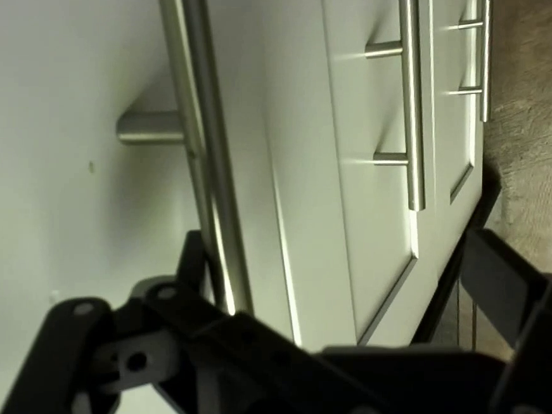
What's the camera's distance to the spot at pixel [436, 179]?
roughly 48.6 centimeters
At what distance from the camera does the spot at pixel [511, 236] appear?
roughly 85.1 centimeters
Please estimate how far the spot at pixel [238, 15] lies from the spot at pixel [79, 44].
roughly 8.4 centimeters
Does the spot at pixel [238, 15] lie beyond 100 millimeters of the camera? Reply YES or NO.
YES
